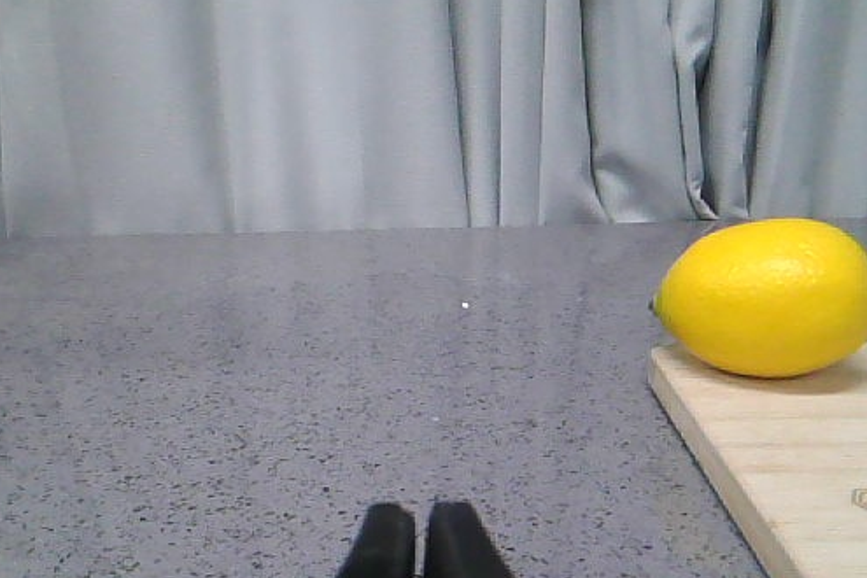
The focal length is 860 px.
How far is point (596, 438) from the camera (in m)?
0.360
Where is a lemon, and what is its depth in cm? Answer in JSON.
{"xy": [768, 296], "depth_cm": 33.8}
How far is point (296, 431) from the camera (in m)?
0.370
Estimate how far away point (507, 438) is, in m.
0.362
